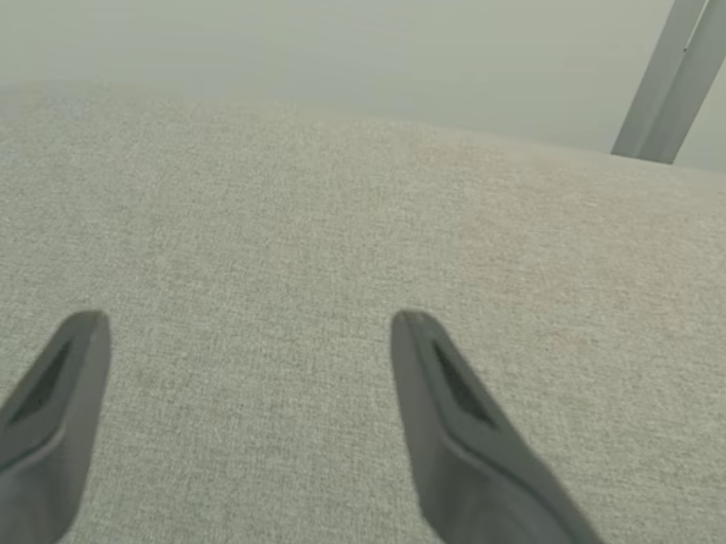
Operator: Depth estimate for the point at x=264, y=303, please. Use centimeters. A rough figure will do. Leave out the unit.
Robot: 30
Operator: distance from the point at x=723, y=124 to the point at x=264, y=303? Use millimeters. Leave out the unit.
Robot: 734
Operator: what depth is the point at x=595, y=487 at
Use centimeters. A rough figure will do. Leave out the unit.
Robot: 26
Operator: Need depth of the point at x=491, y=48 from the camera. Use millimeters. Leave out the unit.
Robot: 808
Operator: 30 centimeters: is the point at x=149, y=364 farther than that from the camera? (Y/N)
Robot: N.
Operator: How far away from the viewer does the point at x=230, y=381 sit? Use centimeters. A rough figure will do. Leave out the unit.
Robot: 26
